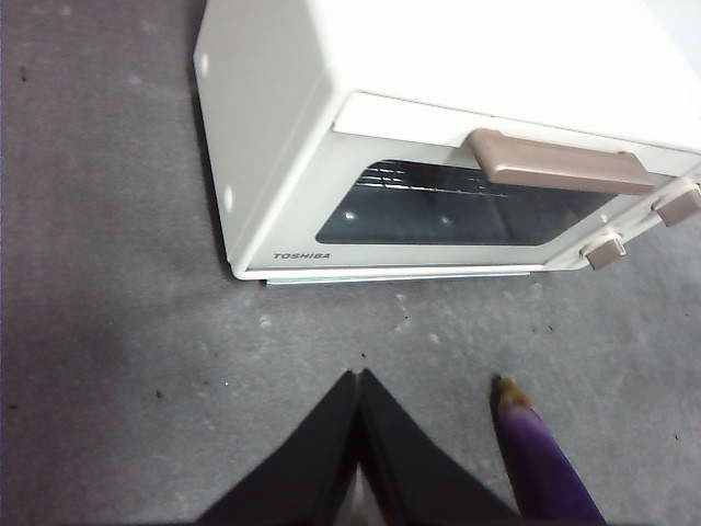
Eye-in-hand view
Find the gripper-frame vertical offset from the pointing axis to the beige handle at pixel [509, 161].
Up by 33 mm
What advance is still needed to bring the fingertips level with the beige handle?
138 mm
Is the beige handle on the left or right of the gripper as seen in the photo?
Right
